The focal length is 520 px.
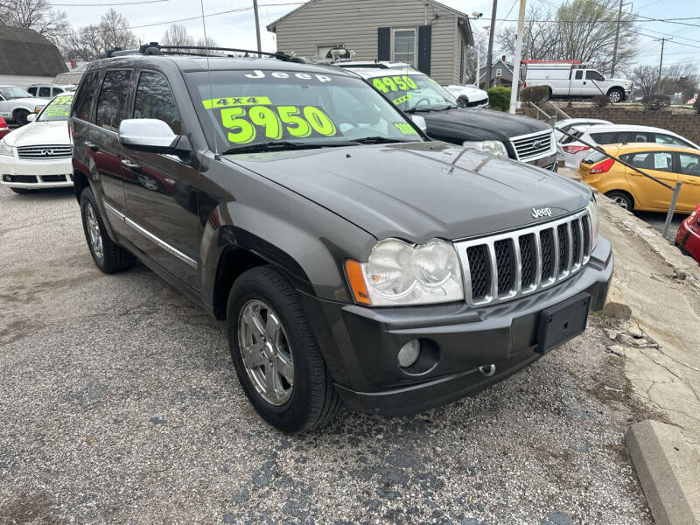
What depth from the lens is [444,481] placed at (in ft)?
7.59

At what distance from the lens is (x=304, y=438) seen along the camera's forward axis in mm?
2574

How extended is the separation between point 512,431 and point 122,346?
2528 millimetres

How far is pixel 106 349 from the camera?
3490 millimetres

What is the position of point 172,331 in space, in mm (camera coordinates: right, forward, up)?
(-1270, 3752, -492)

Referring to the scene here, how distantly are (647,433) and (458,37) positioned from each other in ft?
74.1

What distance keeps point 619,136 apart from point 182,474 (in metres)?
12.5

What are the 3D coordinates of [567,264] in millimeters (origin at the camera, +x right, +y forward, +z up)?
(1035, 2490, -10)

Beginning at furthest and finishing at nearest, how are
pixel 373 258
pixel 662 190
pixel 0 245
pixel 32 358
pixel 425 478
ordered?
pixel 662 190 → pixel 0 245 → pixel 32 358 → pixel 425 478 → pixel 373 258

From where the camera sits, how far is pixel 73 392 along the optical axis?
2998 millimetres

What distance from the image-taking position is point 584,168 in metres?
10.2

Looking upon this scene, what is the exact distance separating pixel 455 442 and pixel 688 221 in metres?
6.19

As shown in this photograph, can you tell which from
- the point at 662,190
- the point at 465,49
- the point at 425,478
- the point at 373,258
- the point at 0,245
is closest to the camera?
the point at 373,258

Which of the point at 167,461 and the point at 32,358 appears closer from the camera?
the point at 167,461

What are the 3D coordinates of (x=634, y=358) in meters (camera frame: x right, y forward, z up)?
(1.88, 3.45, -0.63)

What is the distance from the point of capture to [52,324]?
3918mm

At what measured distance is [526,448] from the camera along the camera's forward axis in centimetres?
252

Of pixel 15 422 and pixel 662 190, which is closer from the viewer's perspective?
pixel 15 422

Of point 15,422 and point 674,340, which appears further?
point 674,340

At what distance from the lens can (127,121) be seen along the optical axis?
283 cm

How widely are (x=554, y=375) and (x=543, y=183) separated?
1206mm

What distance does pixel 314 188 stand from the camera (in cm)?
229

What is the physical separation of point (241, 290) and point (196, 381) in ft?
3.09
